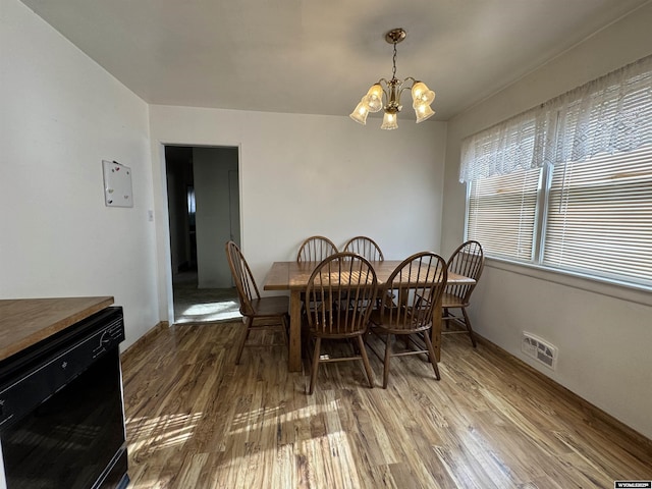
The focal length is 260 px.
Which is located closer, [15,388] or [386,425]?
[15,388]

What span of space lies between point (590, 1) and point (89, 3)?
103 inches

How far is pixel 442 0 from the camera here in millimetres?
1351

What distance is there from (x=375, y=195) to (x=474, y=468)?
2477mm

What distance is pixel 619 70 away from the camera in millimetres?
1478

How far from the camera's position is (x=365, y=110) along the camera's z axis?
5.59 feet

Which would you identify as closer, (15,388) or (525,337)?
(15,388)

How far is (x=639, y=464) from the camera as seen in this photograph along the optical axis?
128 cm

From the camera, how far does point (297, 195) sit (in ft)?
9.68

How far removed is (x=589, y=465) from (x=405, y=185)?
8.49 ft

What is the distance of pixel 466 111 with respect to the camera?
278 cm

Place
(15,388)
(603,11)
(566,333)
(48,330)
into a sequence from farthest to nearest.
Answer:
1. (566,333)
2. (603,11)
3. (48,330)
4. (15,388)

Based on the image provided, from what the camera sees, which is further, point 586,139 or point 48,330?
point 586,139

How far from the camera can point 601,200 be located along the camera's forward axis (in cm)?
161

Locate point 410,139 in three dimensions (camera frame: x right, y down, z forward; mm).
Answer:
(983, -1234, 3080)

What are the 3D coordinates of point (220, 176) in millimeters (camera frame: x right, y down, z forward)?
(-1773, -1139, 4426)

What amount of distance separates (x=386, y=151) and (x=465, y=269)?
61.6 inches

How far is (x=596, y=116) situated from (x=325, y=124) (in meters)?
2.18

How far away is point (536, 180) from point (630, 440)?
1.66 m

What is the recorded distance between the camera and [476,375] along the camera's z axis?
2.01 metres

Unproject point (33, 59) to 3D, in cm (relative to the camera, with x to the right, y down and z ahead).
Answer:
(-161, -102, 145)

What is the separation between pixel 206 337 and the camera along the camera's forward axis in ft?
8.68

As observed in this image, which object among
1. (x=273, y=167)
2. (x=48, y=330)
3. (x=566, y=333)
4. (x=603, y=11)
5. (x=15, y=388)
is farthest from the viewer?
(x=273, y=167)
